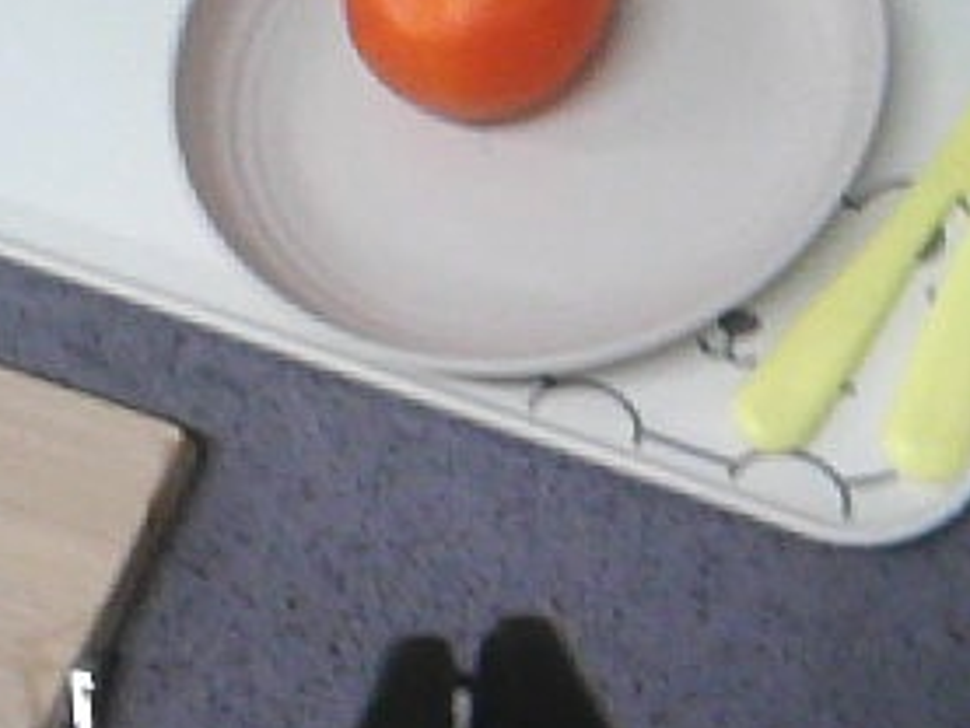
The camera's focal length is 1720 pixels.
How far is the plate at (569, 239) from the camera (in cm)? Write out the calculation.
Physical size: about 19.4 cm
Edges: (176, 78), (884, 78)
Size in pixels = 884 - 176 = 708 px
Distance = focal length * physical size / size in pixels = 1720 * 19.4 / 708 = 47.1 cm
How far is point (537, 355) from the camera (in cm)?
45.6
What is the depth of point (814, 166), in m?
0.471
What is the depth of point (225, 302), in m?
0.473
